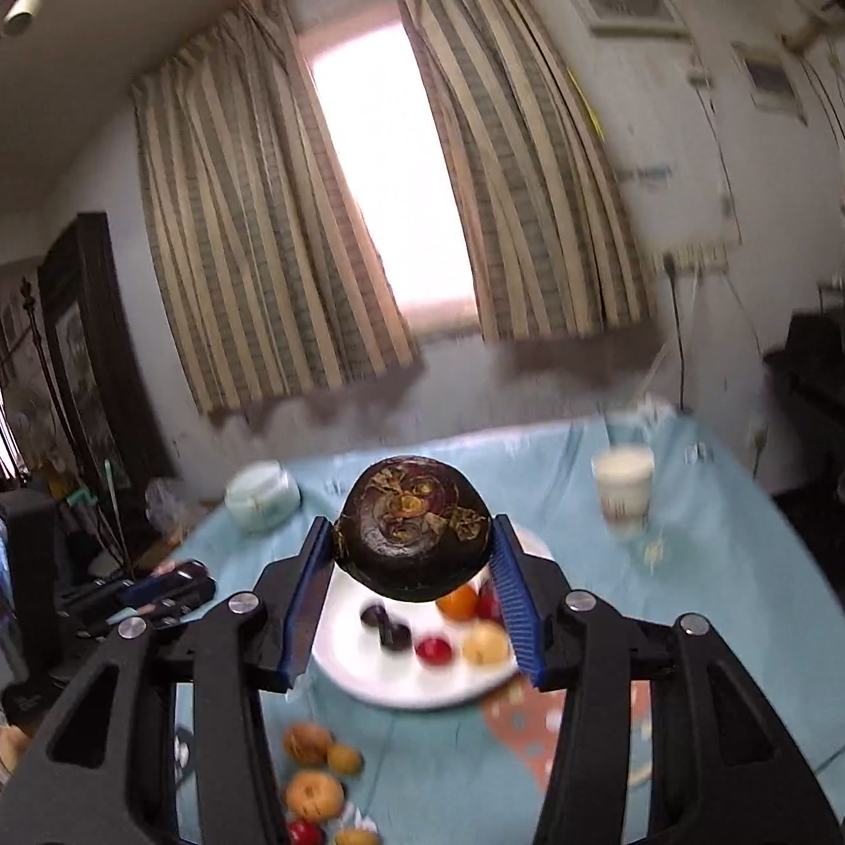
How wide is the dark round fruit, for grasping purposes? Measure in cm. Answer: 4.5
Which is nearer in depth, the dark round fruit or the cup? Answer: dark round fruit
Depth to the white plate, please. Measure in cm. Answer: 30.8
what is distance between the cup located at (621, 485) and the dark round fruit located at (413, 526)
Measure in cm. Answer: 34.2
